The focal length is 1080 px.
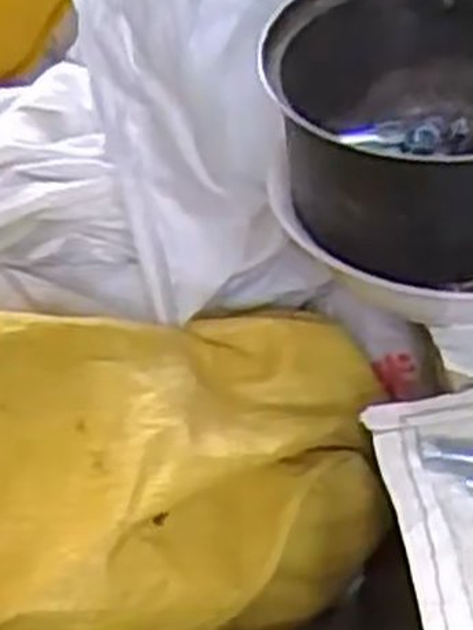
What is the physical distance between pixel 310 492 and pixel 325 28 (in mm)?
256

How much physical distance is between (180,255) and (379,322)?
139 mm

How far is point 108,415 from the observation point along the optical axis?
1.713ft

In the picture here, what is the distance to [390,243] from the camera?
53.8 centimetres

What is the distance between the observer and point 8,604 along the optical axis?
18.60 inches

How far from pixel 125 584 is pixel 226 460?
82 millimetres

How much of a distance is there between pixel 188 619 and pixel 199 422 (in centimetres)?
10.0

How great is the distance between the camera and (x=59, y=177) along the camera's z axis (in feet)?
2.083

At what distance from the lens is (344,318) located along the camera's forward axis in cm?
70.0

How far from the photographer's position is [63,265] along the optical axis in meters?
0.656

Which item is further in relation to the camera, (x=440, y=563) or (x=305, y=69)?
(x=305, y=69)

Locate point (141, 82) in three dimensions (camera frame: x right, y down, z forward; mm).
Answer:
(-51, -128, 627)

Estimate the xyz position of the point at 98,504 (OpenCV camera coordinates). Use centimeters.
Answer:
(-6.4, 8.8, 49.9)

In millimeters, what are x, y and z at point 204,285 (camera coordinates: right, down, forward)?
(-18, -16, 637)

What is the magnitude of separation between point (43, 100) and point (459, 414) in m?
0.336

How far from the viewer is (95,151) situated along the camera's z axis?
25.94 inches

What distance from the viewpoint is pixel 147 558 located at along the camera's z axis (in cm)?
49.5

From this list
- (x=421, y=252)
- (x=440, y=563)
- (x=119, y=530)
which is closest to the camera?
(x=440, y=563)

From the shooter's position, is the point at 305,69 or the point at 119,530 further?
the point at 305,69

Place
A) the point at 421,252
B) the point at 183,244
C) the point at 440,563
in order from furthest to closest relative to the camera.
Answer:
1. the point at 183,244
2. the point at 421,252
3. the point at 440,563

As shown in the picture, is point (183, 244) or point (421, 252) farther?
point (183, 244)

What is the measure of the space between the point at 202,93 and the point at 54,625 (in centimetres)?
33.7

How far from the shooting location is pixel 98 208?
0.637 meters
